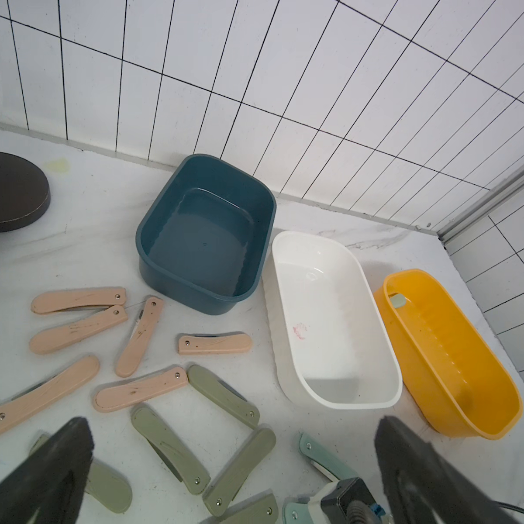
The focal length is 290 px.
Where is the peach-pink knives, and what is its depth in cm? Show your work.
Location: (140, 341)
Edges: (122, 377), (158, 298)
Size in the image = √((158 − 122)² + (377 − 298)²) = 87 px
Real size ≈ 9.6 cm
Distance from the camera = focal length × real size / size in the image = 290 × 9.6 / 87 = 32.0 cm
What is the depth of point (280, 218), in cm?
56.7
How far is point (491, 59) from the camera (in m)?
0.48
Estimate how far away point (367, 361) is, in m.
0.43
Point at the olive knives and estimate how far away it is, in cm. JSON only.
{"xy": [169, 446], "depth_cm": 29.6}
